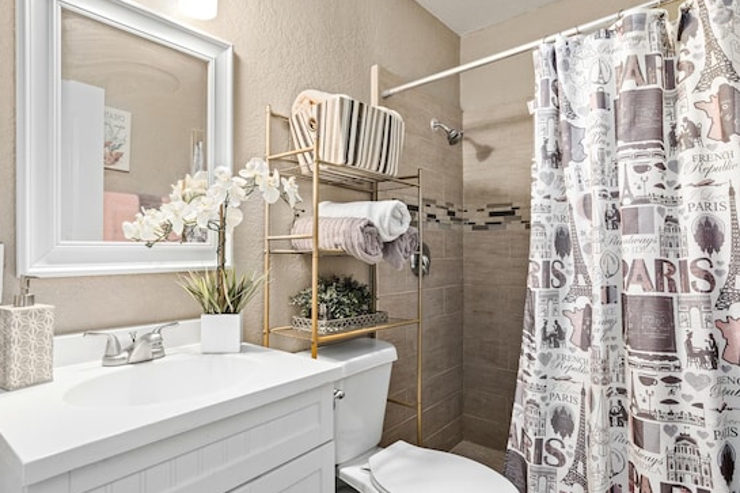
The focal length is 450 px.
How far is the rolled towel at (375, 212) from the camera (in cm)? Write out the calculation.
Edge pixels: (319, 216), (410, 214)
Physical size ≈ 29.5 cm
Size in the image = sqrt((410 - 319)^2 + (216 - 214)^2) = 91 px
Depth = focal length * physical size / size in the image = 450 * 29.5 / 91 = 145.9 cm
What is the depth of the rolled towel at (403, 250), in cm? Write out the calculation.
Edge pixels: (416, 228), (394, 268)
Physical size ≈ 15.6 cm
Size in the image = sqrt((416 - 394)^2 + (268 - 228)^2) = 46 px
Depth = focal length * physical size / size in the image = 450 * 15.6 / 46 = 152.6 cm
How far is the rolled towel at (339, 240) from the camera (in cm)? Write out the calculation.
Edge pixels: (291, 227), (384, 246)
Physical size ≈ 29.7 cm
Size in the image = sqrt((384 - 291)^2 + (246 - 227)^2) = 95 px
Depth = focal length * physical size / size in the image = 450 * 29.7 / 95 = 140.7 cm
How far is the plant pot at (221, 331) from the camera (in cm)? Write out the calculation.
Edge pixels: (200, 333), (241, 333)
Physical size ≈ 12.0 cm
Size in the image = 241 - 200 = 41 px
Depth = focal length * physical size / size in the image = 450 * 12.0 / 41 = 131.7 cm
